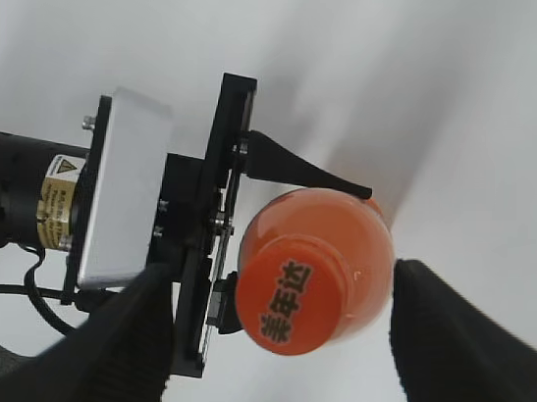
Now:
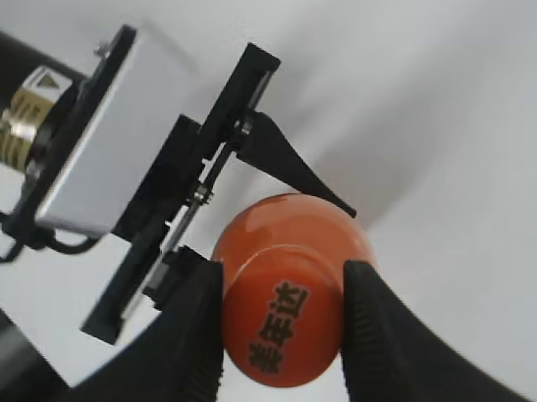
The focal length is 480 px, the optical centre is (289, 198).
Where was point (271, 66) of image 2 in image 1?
[251, 87]
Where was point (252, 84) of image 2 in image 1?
[240, 108]
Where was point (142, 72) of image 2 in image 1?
[124, 132]
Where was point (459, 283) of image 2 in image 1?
[511, 226]
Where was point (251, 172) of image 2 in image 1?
[276, 187]
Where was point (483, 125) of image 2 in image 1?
[481, 68]
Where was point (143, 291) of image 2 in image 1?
[207, 322]
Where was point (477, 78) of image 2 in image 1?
[460, 25]
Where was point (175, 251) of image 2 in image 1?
[223, 278]
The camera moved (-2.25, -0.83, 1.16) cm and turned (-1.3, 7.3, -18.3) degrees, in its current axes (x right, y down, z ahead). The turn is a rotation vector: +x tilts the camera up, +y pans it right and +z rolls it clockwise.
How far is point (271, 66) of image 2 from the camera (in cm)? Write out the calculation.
Same point in image 1: (251, 87)
Lens distortion: small
With the camera's turn undone = (251, 87) rotated by (1.3, -7.3, 18.3) degrees = (229, 58)
Shift in x = 229 - 271 = -42 px
Pixels from centre = 229 - 289 = -60 px
Depth = (focal length * move right - pixels from centre * move ahead) / shift = (480 * (-2.25) - (-60) * 1.16) / (-42) = (-1080 - (-69.6)) / (-42) = -1010.4 / (-42) = 24.1 cm
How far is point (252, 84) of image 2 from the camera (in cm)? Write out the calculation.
Same point in image 1: (240, 108)
Lens distortion: small
With the camera's turn undone = (240, 108) rotated by (1.3, -7.3, 18.3) degrees = (211, 74)
Shift in x = 211 - 252 = -41 px
Pixels from centre = 211 - 289 = -78 px
Depth = (focal length * move right - pixels from centre * move ahead) / shift = (480 * (-2.25) - (-78) * 1.16) / (-41) = (-1080 - (-90.48)) / (-41) = -989.52 / (-41) = 24.1 cm
